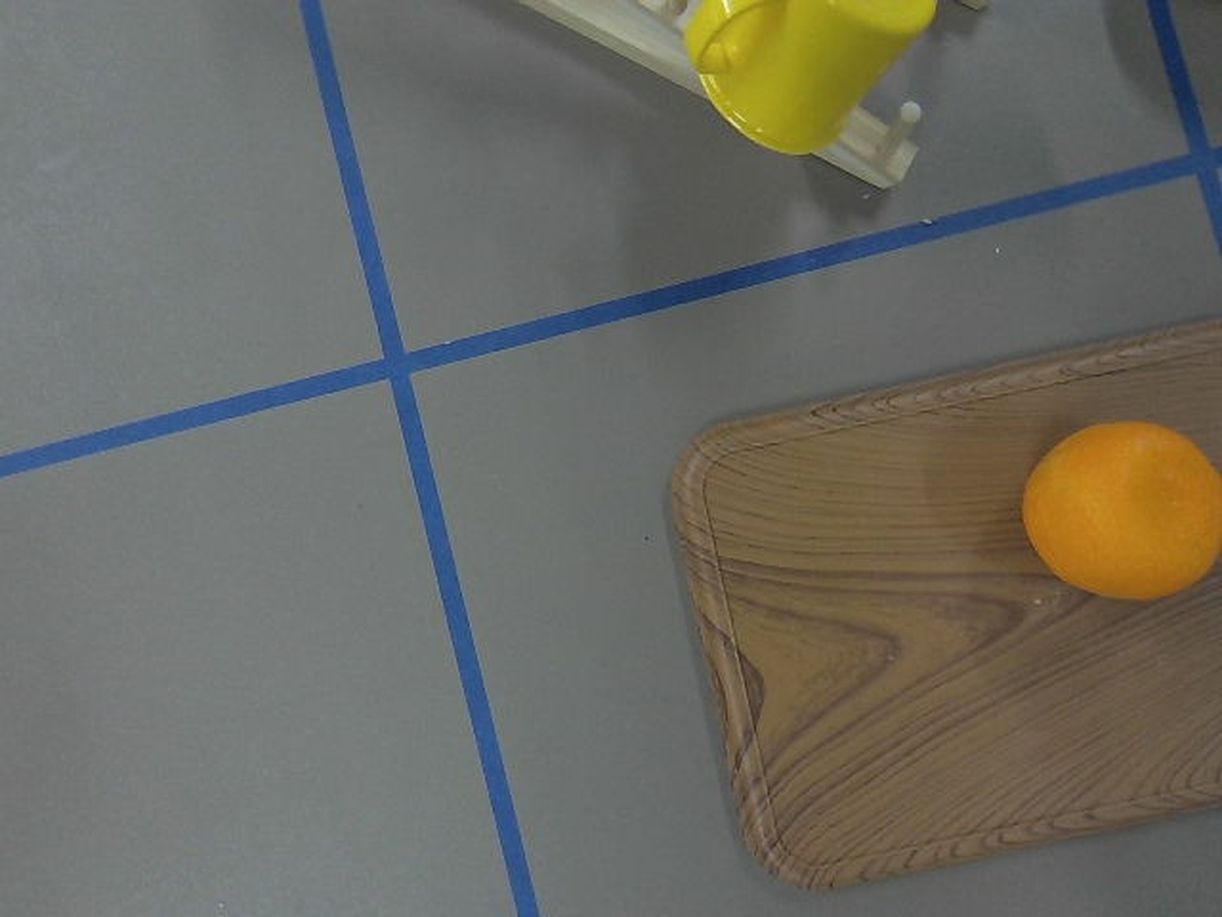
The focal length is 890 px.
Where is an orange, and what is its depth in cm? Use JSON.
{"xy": [1121, 512], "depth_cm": 34.7}
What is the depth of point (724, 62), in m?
0.350
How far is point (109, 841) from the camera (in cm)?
42.6
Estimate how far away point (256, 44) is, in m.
0.440
